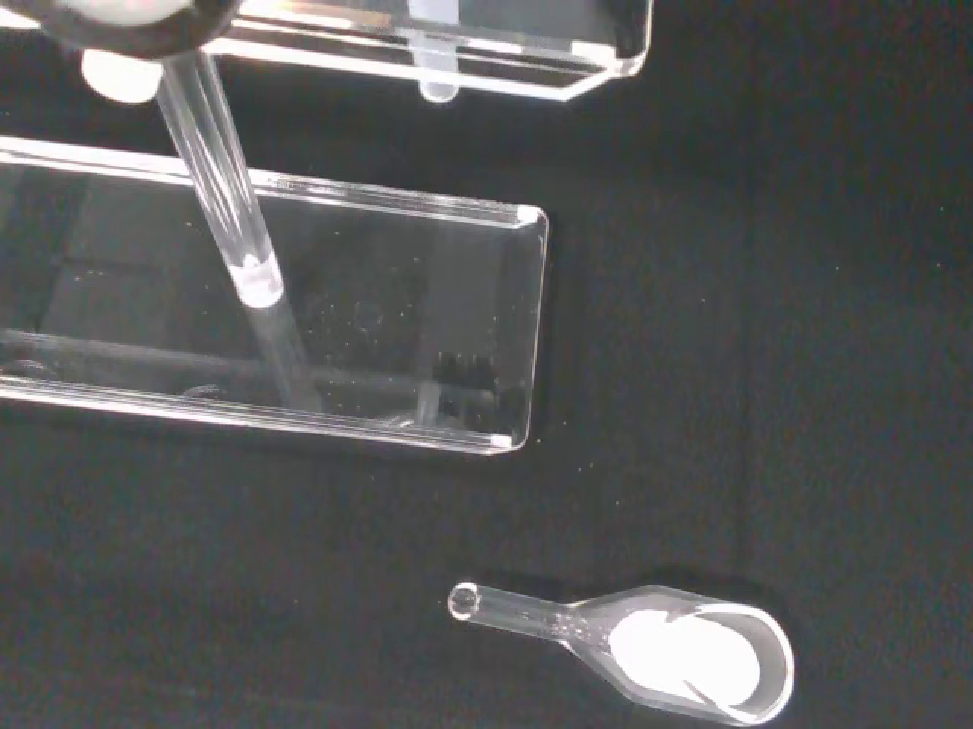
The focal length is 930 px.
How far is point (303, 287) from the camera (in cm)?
33.5
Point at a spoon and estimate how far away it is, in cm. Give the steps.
Position in the image: (669, 655)
Edge pixels: (449, 601), (793, 677)
Apparent span = sqrt((793 - 449)**2 + (677 - 601)**2) = 352 px
True span ~ 10.7 cm
Depth = focal length * true span / apparent span = 930 * 10.7 / 352 = 28.3 cm
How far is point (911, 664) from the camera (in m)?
0.300
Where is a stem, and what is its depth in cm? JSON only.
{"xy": [230, 213], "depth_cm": 27.1}
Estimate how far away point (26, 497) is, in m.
0.301
